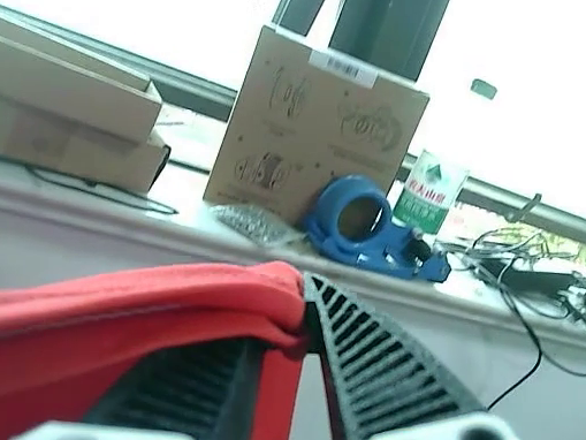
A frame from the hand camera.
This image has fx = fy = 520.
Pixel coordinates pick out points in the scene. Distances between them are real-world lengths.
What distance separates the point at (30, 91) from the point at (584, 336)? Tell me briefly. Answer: About 27.0in, straight-line.
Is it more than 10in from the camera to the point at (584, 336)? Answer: yes
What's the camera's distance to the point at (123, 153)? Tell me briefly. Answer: About 20.4in.
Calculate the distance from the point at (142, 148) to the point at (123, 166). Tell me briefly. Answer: The distance is about 1.0in.
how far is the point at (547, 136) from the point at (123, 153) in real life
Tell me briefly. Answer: Around 29.9in, point to point.
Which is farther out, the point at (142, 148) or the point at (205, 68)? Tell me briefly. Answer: That would be the point at (205, 68).
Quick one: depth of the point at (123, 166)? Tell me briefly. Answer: It's about 20.5in away.
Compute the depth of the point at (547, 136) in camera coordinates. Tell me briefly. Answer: Roughly 36.5in from the viewpoint.
